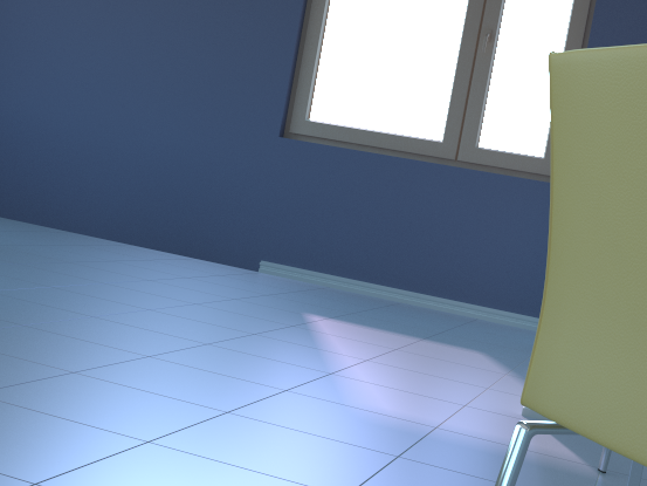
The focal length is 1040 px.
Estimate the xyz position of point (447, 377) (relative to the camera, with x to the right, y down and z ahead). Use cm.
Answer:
(38, 42, 320)

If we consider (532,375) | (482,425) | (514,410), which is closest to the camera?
(532,375)

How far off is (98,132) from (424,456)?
401 cm

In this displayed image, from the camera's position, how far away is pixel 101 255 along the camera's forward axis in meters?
4.89

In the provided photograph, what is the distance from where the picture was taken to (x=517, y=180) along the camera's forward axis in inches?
197

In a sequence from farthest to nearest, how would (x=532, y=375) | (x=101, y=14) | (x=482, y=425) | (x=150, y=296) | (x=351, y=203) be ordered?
(x=101, y=14)
(x=351, y=203)
(x=150, y=296)
(x=482, y=425)
(x=532, y=375)

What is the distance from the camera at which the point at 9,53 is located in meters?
5.94

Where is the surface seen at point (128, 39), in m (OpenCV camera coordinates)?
(-1.07, -1.11, 5.70)

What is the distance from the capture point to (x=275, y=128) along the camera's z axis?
5414 mm

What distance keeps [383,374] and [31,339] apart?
1.01 metres

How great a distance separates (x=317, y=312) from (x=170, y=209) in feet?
5.46

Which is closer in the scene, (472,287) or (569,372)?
(569,372)

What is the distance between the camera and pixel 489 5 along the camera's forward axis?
5.09 meters

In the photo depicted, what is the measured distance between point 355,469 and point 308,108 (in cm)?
361

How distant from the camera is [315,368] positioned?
2960 mm

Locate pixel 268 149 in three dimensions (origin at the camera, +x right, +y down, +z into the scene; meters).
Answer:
(-0.29, -0.49, 5.43)

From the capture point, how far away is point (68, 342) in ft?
8.89

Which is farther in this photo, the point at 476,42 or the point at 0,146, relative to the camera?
the point at 0,146

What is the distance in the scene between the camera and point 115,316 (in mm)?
3240

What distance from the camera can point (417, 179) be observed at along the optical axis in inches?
203

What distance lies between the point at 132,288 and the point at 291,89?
73.9 inches

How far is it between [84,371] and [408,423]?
30.1 inches

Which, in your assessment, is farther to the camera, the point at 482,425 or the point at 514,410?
the point at 514,410
